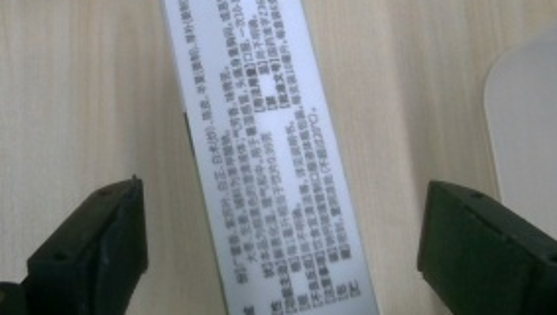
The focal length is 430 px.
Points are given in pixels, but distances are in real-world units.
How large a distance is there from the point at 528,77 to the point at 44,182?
0.660 ft

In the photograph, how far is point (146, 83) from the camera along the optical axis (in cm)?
17.0

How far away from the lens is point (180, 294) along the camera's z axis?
6.37 inches

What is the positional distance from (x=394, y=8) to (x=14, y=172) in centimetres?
16.8

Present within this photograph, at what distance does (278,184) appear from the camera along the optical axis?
7.9 centimetres

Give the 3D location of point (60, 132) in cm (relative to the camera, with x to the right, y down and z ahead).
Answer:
(-8.7, -1.0, 16.4)

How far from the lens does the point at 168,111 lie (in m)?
0.17

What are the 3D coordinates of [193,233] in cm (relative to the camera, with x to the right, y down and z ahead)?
(-3.3, 3.0, 16.5)

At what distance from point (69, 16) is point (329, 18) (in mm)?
106

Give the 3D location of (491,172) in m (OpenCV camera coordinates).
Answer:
(0.086, 0.006, 0.181)

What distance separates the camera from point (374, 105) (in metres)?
0.18

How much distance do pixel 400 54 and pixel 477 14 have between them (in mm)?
37

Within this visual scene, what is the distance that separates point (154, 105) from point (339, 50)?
79 mm

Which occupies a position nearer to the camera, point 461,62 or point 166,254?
point 166,254

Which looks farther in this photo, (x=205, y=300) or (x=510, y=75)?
(x=510, y=75)

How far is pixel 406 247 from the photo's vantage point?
0.570 ft

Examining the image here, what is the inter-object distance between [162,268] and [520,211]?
0.15 metres

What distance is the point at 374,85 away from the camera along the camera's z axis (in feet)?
0.59

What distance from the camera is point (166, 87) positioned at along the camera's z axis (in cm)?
17.1

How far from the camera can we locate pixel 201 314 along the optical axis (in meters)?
0.16
